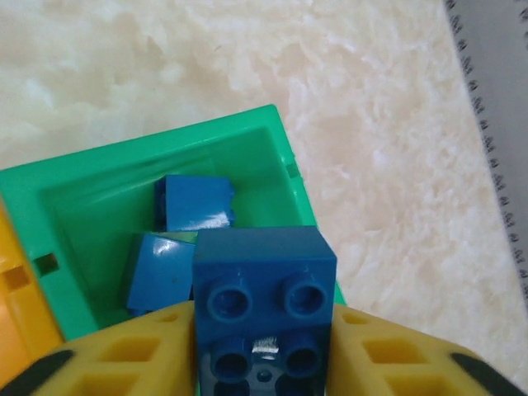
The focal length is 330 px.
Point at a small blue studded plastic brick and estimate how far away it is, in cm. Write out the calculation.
Location: (265, 280)
Opposite edges: (195, 311), (332, 311)
Span in the image = 332 - 195 = 137 px
Real span ~ 3.2 cm
Distance from the camera = focal length * real span / span in the image = 330 * 3.2 / 137 = 7.7 cm
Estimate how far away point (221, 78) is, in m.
0.237
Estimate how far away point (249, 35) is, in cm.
25.1
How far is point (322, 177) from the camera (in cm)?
27.6
